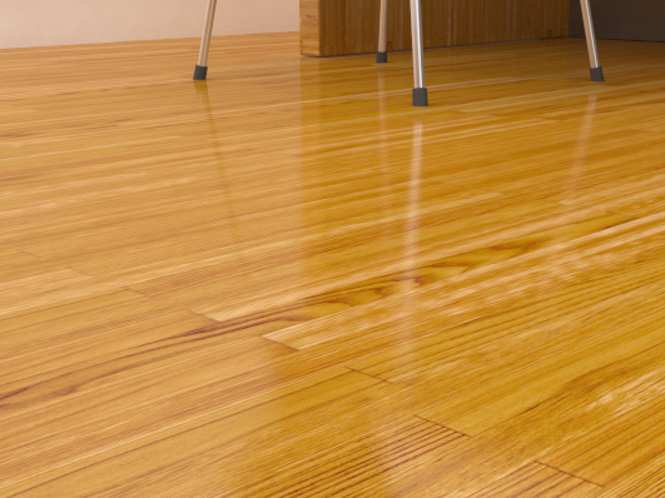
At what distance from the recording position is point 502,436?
0.38 m

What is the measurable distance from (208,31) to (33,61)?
44cm

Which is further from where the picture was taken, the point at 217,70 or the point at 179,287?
the point at 217,70

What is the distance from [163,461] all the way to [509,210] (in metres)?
0.40

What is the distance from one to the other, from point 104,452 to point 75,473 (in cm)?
2

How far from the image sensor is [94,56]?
1894 mm

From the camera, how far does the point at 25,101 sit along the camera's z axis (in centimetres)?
129

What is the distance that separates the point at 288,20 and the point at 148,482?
2277 millimetres

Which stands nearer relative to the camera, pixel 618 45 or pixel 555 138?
pixel 555 138

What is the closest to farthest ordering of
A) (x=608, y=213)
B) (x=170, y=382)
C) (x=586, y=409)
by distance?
(x=586, y=409)
(x=170, y=382)
(x=608, y=213)

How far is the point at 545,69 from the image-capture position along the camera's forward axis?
1.64 meters

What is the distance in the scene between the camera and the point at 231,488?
0.35 metres

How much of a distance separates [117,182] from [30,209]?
10cm

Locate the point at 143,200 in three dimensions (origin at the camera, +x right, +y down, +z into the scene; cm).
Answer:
(-13, -3, 76)

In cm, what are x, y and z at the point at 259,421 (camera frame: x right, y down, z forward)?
(-3, 6, 40)

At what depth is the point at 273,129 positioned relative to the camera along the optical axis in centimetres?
107

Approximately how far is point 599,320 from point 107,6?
1883mm

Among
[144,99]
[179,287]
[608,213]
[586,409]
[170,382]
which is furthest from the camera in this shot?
[144,99]

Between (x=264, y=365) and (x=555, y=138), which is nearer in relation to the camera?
(x=264, y=365)

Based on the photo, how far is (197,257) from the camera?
0.61 m

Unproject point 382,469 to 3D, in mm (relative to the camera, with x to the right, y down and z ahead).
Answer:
(16, 70, 359)

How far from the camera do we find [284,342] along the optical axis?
1.57 ft

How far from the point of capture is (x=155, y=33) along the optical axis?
7.57 ft
